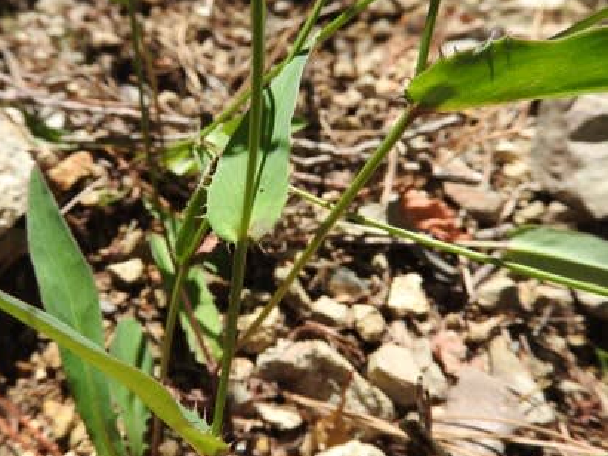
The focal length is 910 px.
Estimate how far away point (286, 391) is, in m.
0.194
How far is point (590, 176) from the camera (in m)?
0.217
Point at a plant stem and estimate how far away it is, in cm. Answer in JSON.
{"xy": [333, 216], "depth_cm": 15.3}
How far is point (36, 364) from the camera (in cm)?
19.5
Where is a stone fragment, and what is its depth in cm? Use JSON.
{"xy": [321, 376], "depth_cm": 19.3}
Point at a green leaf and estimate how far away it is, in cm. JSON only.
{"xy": [80, 317], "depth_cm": 17.8}
